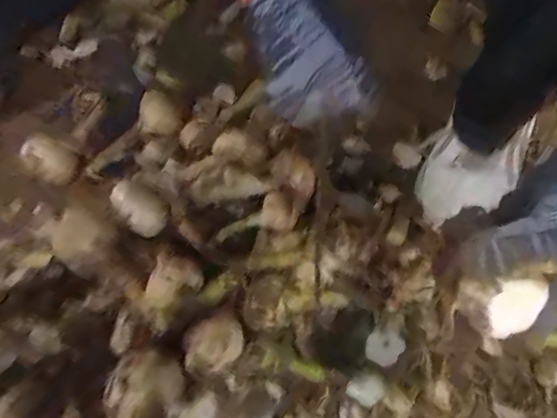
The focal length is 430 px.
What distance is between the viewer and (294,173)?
0.419 metres

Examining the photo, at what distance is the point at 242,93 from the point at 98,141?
0.180m

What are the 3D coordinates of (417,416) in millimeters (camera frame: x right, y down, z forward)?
(132, 196, 396)

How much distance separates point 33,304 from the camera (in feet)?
1.379

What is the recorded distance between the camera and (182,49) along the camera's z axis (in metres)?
0.587

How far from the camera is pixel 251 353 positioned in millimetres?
396

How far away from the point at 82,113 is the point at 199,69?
155 millimetres

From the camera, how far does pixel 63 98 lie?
1.801 feet

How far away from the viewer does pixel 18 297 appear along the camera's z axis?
0.423 metres

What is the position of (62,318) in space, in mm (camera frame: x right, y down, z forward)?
(-196, 100, 405)

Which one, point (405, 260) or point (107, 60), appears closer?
point (405, 260)

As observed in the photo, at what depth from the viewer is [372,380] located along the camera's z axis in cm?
41.1

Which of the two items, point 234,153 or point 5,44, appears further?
point 5,44

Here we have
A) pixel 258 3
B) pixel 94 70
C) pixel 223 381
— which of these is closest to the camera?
pixel 258 3

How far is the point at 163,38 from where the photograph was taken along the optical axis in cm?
58.7

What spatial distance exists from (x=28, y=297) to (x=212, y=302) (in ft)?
0.593

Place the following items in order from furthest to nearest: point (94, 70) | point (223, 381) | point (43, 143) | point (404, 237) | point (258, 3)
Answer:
1. point (94, 70)
2. point (43, 143)
3. point (404, 237)
4. point (223, 381)
5. point (258, 3)

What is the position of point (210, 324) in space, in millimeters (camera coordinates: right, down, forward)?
(-59, 101, 380)

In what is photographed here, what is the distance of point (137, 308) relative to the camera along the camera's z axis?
40.4 cm

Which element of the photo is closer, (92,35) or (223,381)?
(223,381)

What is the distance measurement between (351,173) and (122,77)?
1.046ft

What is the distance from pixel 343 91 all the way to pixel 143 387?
0.279m

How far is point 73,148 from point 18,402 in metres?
0.264
